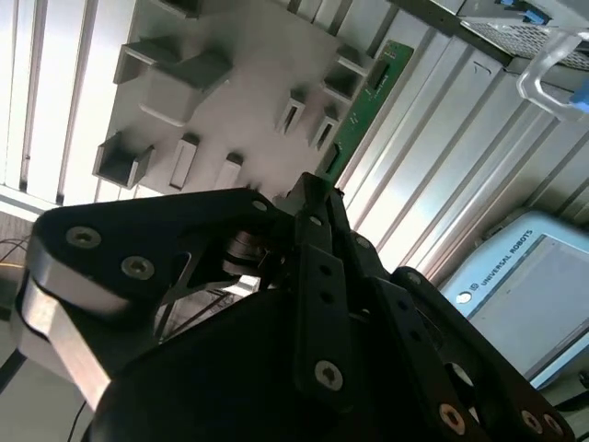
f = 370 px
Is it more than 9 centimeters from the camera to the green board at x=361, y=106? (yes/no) Yes
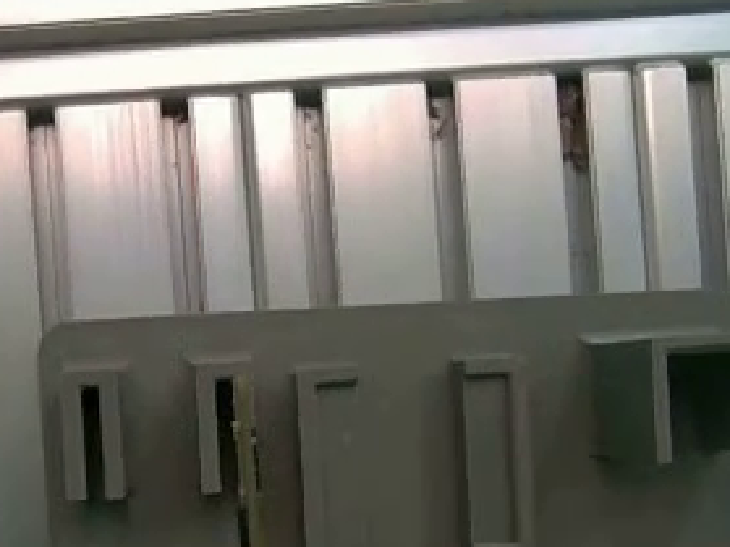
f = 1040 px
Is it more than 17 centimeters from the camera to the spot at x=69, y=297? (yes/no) Yes
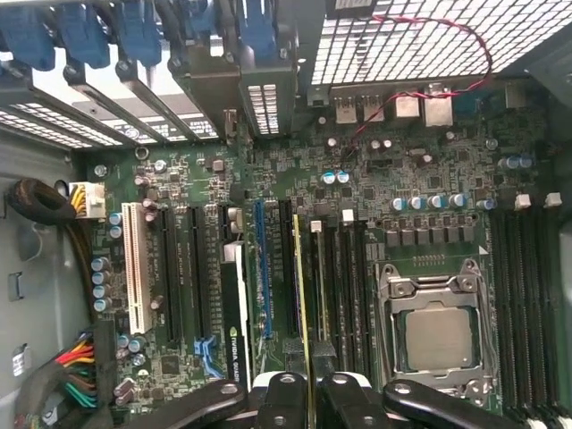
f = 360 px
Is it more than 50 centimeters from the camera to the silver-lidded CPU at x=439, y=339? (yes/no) No
